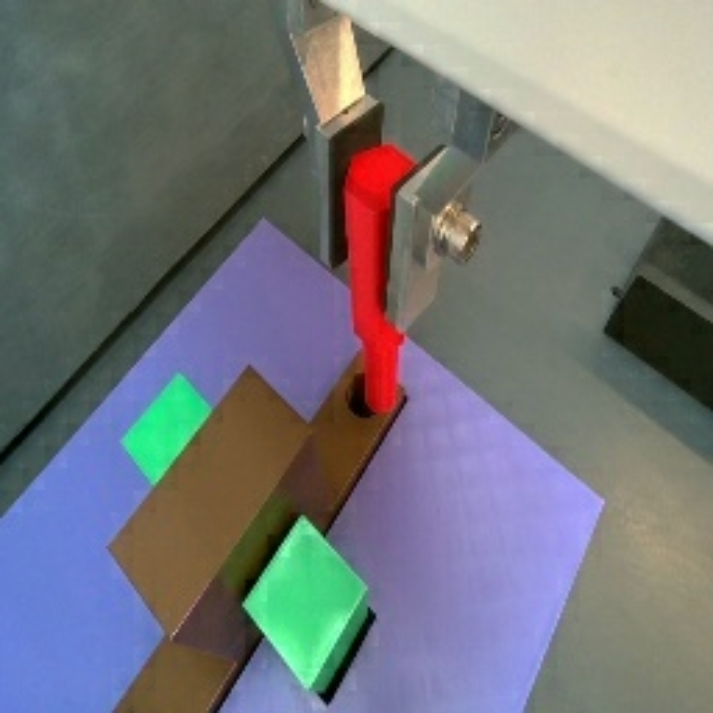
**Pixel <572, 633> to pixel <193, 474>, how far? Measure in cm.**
21.3 cm

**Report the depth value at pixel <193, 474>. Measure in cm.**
13.6 cm

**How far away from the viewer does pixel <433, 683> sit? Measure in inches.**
7.1 in

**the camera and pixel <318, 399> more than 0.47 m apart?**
No

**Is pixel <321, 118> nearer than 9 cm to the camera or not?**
No

